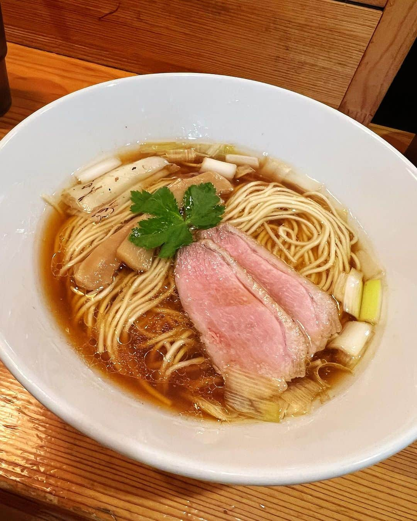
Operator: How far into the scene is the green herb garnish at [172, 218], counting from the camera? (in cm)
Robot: Approximately 26.5cm.
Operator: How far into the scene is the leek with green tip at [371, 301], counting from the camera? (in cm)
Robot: Approximately 26.2cm.
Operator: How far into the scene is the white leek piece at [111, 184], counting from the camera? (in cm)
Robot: Approximately 28.6cm.
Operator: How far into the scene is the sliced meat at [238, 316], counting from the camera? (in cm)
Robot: Approximately 24.6cm.
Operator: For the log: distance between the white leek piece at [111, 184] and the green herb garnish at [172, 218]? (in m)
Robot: Approximately 0.044m.
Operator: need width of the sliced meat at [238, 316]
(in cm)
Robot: Approximately 3.6cm.
